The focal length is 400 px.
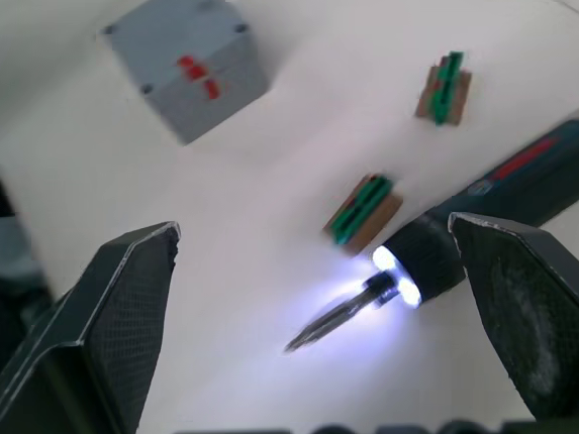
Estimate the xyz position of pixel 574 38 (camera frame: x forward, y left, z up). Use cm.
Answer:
(25.1, -18.6, 11.6)

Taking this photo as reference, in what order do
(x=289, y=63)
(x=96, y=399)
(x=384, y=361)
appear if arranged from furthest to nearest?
(x=289, y=63) > (x=384, y=361) > (x=96, y=399)

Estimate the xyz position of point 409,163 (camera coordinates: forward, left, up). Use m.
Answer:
(0.240, -0.074, 0.033)

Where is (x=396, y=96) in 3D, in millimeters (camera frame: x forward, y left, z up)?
(262, -72, 81)

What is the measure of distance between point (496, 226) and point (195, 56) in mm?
207

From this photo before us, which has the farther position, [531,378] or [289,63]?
[289,63]

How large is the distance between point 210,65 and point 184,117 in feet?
0.134

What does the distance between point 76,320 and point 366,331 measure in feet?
0.574

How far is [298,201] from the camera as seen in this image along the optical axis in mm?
249

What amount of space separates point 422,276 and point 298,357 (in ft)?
0.271

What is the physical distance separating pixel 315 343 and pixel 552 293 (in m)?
0.164

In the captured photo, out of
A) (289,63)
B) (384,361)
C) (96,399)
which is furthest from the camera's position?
(289,63)

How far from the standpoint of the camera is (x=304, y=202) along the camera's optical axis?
248 millimetres

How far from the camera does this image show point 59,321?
0.200 ft

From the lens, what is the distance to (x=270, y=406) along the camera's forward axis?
213 mm

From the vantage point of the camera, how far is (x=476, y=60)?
0.259m

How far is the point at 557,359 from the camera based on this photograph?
2.60 inches

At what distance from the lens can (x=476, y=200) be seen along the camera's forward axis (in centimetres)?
20.1

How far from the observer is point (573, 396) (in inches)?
2.48

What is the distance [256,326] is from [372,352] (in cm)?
6.6

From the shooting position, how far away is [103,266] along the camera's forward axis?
0.232 ft

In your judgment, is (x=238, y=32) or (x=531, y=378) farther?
(x=238, y=32)

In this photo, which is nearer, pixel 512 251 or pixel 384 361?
pixel 512 251
